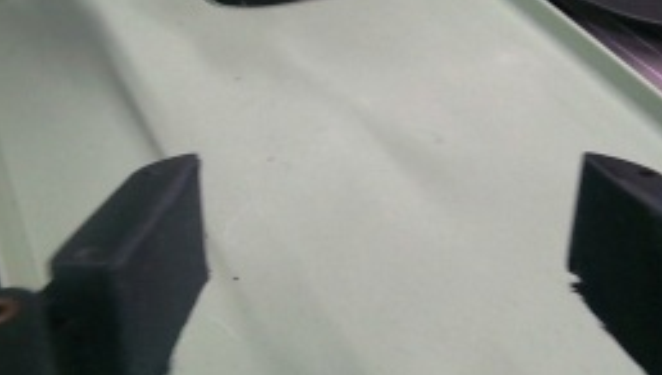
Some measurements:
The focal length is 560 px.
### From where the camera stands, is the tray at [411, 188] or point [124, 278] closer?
Closer: point [124, 278]

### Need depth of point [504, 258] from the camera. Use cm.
21.1cm or so.

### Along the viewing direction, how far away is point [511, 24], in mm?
276mm from the camera.

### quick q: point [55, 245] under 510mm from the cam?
yes

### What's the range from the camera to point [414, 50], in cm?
The camera is 27.1cm from point [414, 50].

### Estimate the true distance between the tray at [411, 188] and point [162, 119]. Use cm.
Looks like 11.7cm.

